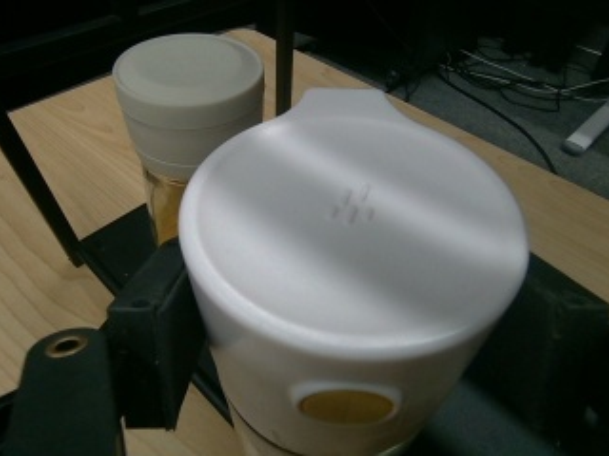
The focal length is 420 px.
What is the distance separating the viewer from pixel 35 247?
27.9cm

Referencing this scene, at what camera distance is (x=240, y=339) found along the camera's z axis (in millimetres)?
64

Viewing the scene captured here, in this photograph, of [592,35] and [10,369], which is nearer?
[10,369]

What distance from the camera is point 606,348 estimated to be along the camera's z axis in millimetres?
69

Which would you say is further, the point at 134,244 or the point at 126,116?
the point at 134,244

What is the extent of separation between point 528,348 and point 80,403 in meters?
0.07

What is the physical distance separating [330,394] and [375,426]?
0.049ft

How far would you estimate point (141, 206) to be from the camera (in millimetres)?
292

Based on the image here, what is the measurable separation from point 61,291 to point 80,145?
154 mm

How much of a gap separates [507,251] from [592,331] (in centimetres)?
2.0

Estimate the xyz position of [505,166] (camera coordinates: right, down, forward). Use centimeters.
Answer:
(18.1, -5.6, 37.7)

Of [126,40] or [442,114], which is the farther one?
[442,114]

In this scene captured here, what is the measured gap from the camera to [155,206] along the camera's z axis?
0.623 ft

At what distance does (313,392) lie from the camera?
0.06 metres

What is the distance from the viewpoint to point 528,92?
1.73 m

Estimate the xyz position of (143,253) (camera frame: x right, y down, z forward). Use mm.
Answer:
(-104, 17, 264)

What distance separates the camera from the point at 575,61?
6.092ft

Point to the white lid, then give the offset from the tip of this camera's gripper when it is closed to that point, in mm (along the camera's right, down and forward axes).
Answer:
(354,204), offset (3, -11, -40)
